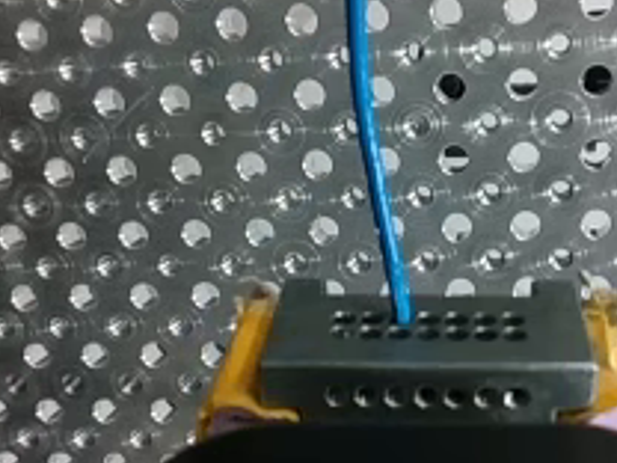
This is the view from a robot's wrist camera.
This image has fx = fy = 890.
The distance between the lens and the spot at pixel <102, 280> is 30 centimeters.
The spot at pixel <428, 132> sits 26 centimeters from the camera.
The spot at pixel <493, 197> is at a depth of 27 centimeters.
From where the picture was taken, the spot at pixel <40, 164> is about 29 centimeters away.
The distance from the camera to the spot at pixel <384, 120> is 26 centimeters.
